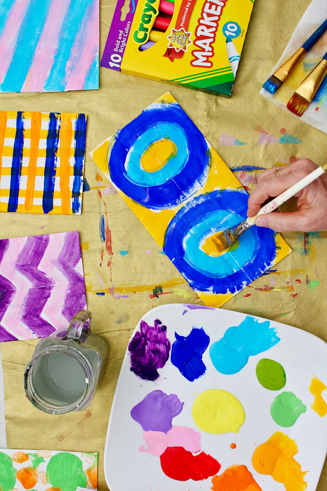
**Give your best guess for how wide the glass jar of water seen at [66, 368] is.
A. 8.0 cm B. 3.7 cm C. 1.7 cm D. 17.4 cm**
A

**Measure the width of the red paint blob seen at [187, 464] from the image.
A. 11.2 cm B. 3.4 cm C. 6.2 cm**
B

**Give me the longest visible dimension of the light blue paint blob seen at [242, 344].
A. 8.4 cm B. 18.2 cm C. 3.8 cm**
A

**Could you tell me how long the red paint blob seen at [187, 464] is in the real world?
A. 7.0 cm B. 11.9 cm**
A

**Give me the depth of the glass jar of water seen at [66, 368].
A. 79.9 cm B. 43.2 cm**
B

